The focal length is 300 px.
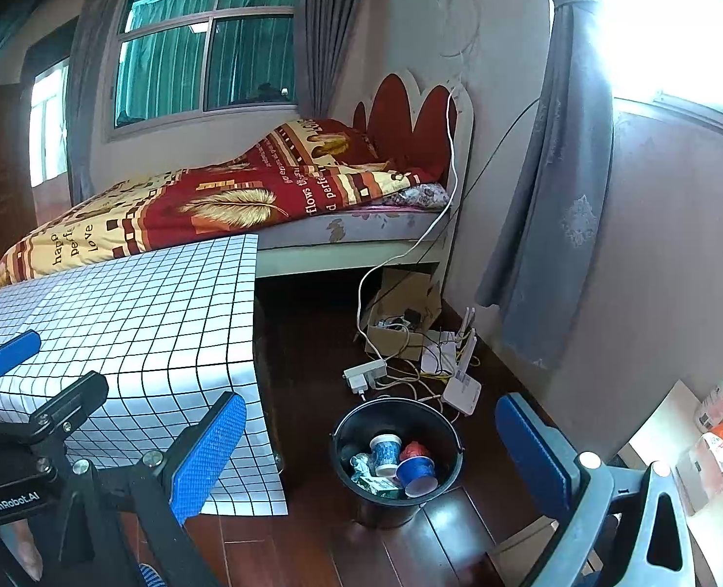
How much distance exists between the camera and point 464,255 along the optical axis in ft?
3.537

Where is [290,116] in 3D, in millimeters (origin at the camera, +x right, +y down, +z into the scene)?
(-542, -1340, 1934)

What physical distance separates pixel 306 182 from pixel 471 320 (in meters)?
0.753

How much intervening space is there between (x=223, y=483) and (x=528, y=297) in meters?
0.770

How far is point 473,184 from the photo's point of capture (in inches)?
38.18

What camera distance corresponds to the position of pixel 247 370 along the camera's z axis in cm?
37.6

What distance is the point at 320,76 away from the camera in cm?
175.7

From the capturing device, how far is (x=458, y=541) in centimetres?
47.8

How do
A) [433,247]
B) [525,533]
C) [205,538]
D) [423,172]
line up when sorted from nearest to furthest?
[525,533], [205,538], [423,172], [433,247]

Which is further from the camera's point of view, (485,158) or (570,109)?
(485,158)

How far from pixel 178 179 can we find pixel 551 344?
1611 millimetres

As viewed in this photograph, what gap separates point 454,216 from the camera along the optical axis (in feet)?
3.495

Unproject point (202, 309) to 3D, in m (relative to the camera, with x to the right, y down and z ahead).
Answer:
(-0.279, 0.025, 0.473)

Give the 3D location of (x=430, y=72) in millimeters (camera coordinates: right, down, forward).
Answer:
(304, -1016, 1069)

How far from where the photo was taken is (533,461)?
0.073m

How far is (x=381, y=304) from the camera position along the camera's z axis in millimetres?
1219

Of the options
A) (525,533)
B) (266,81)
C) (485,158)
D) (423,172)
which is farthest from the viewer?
(266,81)

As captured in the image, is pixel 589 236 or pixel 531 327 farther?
pixel 531 327

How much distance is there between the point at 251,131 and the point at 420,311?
1794 mm

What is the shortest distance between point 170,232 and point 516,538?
1167mm

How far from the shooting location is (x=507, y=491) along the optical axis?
0.583m

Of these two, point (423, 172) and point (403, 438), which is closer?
point (403, 438)

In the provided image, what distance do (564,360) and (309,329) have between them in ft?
2.945
